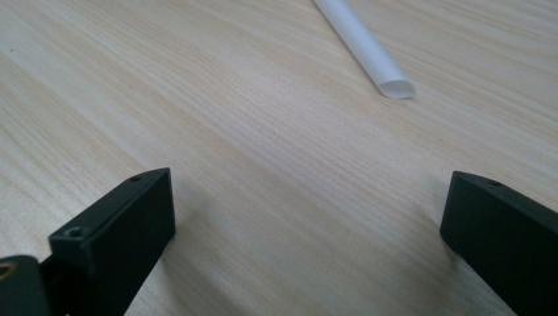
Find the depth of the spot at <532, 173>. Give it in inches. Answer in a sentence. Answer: Along the camera's viewing axis, the spot at <532, 173> is 4.4 in out.
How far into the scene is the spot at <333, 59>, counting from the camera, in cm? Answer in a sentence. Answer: From the lens, the spot at <333, 59> is about 13.6 cm away.
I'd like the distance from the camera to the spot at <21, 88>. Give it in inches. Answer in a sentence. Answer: In this image, the depth of the spot at <21, 88> is roughly 5.0 in.
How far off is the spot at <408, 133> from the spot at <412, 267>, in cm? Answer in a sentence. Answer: Between the spot at <412, 267> and the spot at <408, 133>, the distance is 5.3 cm.
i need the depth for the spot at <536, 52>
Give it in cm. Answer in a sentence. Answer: From where the picture was taken, the spot at <536, 52> is about 14.0 cm away.
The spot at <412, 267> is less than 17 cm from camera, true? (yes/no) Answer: yes
